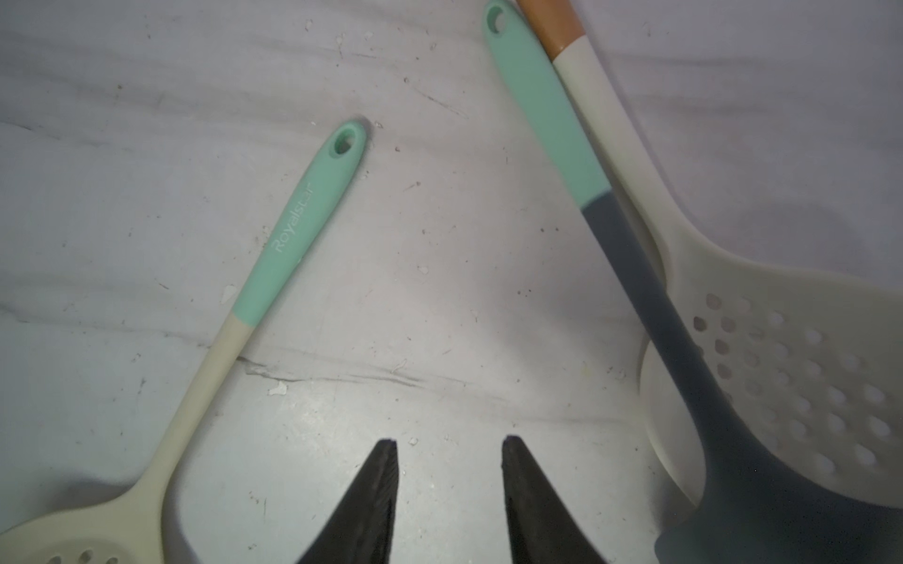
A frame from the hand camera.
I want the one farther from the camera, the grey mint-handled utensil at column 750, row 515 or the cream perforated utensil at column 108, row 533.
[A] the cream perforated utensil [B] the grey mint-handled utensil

A

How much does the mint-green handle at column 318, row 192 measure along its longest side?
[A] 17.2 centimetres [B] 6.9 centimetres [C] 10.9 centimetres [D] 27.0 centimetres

C

